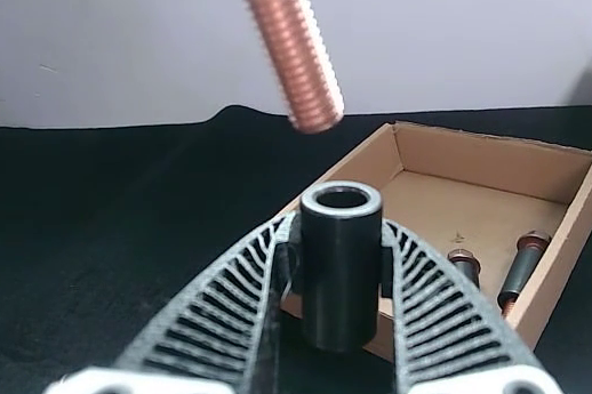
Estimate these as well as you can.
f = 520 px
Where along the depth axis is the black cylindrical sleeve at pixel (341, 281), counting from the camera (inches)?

4.8 inches

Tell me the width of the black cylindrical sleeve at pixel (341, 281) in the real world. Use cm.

2.0 centimetres

